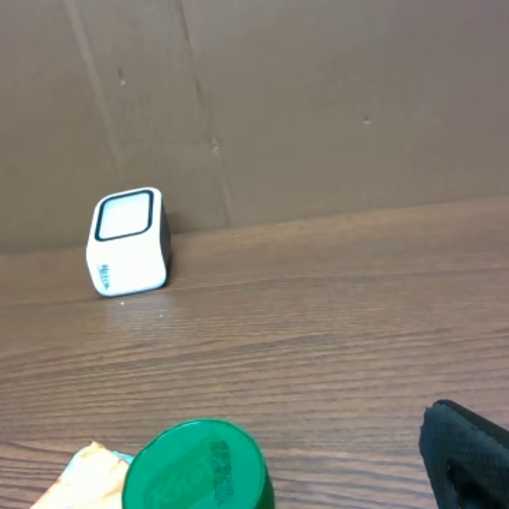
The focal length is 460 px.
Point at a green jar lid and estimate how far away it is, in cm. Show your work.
Location: (198, 468)
Edges: (132, 464), (265, 464)
Size in the image = 265 - 132 = 133 px
Actual size ≈ 6.2 cm
Distance = focal length × actual size / size in the image = 460 × 6.2 / 133 = 21.4 cm
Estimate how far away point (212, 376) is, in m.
0.38
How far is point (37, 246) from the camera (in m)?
0.77
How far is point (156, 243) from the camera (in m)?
0.52
